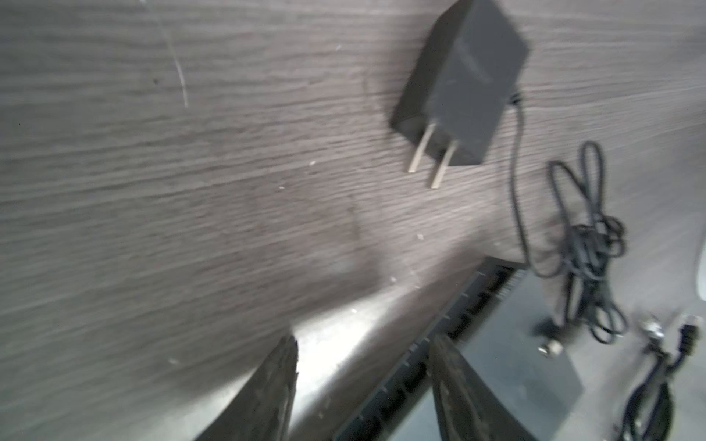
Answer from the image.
Break down the path from the hand to the black adapter into its three gripper-frame parts.
Answer: To land the fingertips on the black adapter, translate the gripper 0.036 metres right, 0.085 metres up and 0.034 metres forward.
